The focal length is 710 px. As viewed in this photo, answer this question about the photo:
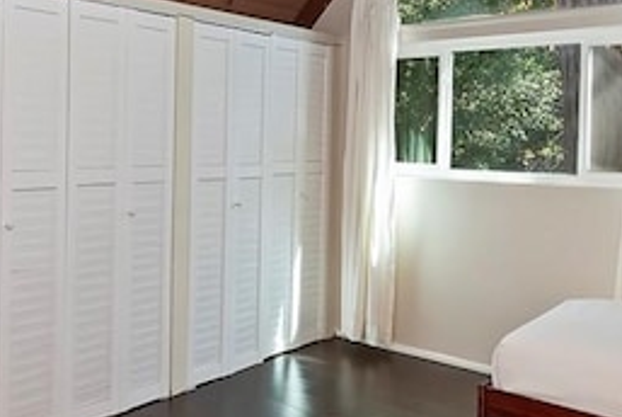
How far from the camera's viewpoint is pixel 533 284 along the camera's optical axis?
13.6 ft

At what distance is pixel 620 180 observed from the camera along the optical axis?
3.78 m

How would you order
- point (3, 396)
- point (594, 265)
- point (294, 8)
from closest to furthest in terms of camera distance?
point (3, 396) → point (594, 265) → point (294, 8)

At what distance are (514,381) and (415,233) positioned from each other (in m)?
1.82

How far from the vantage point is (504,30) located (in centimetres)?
409

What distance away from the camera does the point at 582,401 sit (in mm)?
2740

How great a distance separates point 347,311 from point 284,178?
0.99 m

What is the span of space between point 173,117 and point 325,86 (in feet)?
4.37

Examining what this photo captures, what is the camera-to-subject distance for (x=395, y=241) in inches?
183

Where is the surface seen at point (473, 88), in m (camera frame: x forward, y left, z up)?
(4.34, -1.02, 0.75)

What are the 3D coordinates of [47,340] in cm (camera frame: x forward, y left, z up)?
(339, 119, -58)

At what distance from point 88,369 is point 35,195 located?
90 cm

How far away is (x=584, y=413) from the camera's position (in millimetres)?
2744

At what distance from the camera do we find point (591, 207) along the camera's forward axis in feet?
12.8

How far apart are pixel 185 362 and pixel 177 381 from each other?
105 millimetres

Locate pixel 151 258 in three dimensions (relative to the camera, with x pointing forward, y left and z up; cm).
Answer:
(381, 82, -24)

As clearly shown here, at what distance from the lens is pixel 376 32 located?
14.7 feet

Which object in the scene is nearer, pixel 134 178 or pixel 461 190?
pixel 134 178

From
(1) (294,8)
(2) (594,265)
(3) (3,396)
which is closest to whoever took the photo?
(3) (3,396)

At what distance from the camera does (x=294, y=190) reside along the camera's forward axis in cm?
463

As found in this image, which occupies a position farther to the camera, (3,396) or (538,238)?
(538,238)

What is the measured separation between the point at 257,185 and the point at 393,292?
1.14 meters

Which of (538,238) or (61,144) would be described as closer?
(61,144)
